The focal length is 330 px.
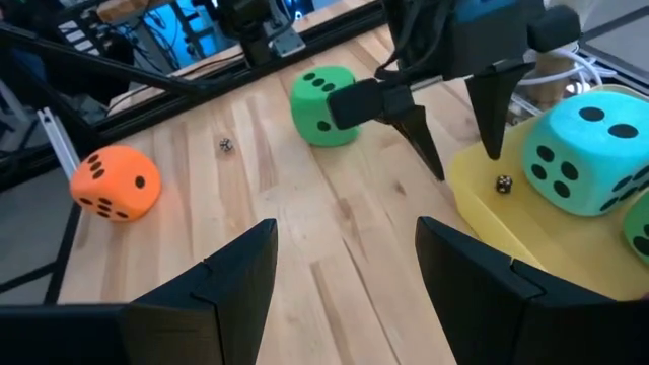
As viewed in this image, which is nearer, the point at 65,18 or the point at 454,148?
the point at 454,148

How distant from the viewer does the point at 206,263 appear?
7.5cm

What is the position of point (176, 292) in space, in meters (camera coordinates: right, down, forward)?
(-0.027, 0.021, 0.061)

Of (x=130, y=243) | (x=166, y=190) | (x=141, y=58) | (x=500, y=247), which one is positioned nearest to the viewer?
(x=500, y=247)

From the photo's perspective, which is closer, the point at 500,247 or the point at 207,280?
the point at 207,280

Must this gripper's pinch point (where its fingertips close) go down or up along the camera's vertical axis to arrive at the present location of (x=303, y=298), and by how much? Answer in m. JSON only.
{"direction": "down", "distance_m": 0.098}

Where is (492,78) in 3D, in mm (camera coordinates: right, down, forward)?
(131, -80, 253)

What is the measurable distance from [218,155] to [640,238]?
493 millimetres

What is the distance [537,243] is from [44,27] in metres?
1.825

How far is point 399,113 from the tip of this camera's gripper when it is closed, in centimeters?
15.9

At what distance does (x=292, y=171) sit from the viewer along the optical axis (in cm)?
44.8

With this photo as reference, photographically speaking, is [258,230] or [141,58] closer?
[258,230]

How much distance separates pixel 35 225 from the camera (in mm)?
1814

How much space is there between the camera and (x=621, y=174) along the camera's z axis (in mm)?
257

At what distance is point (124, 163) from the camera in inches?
17.43

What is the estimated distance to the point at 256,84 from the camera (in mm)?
624

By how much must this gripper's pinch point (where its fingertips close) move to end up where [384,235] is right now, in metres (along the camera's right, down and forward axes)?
(0.055, 0.038, 0.243)

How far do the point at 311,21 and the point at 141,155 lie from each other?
0.449 m

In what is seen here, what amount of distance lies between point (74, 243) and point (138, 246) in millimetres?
121

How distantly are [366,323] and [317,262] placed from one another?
0.270 ft

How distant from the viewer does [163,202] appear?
0.479 meters

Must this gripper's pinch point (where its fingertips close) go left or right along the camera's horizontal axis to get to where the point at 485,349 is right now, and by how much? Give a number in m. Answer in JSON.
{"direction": "right", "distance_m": 0.025}

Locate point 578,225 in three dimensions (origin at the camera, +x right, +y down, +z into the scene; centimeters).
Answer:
(23.8, 4.0, 30.4)

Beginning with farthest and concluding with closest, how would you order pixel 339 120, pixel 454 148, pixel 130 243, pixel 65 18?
pixel 65 18 > pixel 130 243 > pixel 454 148 > pixel 339 120

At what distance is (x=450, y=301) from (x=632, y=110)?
0.998 feet

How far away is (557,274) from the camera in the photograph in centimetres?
28.4

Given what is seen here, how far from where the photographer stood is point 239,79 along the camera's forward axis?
0.622 meters
